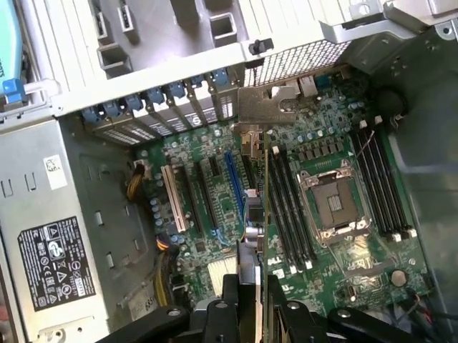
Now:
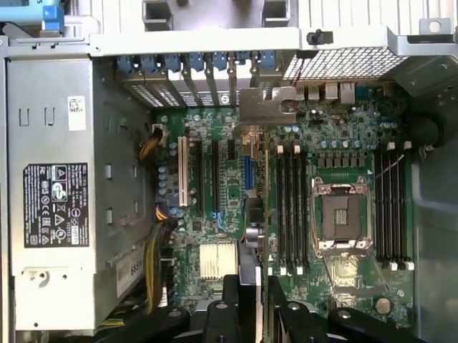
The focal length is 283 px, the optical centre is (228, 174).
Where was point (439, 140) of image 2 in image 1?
[405, 108]
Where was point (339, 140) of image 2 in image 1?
[314, 131]
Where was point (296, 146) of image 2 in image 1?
[274, 147]
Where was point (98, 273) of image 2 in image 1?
[110, 317]
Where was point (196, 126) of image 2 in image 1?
[176, 152]
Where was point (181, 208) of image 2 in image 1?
[181, 233]
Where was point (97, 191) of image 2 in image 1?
[92, 239]
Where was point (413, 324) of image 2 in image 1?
[432, 289]
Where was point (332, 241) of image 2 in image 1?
[333, 229]
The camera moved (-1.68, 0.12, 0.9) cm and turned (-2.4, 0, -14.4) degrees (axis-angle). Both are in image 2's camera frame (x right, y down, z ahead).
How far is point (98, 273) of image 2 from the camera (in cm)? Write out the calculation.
Same point in image 1: (110, 317)
Lens distortion: small
With the camera's turn undone = (110, 317) rotated by (2.4, 0, 14.4) degrees = (82, 270)
Parallax in x = 82 - 98 = -16 px
Pixels from centre = 82 - 228 = -146 px
Depth = (focal length * move right - pixels from centre * move ahead) / parallax = (283 * (-1.68) - (-146) * 0.9) / (-16) = (-475.44 - (-131.4)) / (-16) = -344.04 / (-16) = 21.5 cm
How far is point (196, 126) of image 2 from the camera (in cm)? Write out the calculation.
Same point in image 1: (176, 152)
Lens distortion: small
With the camera's turn undone = (176, 152) rotated by (2.4, 0, 14.4) degrees = (184, 128)
Parallax in x = 184 - 196 = -12 px
Pixels from centre = 184 - 228 = -44 px
Depth = (focal length * move right - pixels from centre * move ahead) / parallax = (283 * (-1.68) - (-44) * 0.9) / (-12) = (-475.44 - (-39.6)) / (-12) = -435.84 / (-12) = 36.3 cm
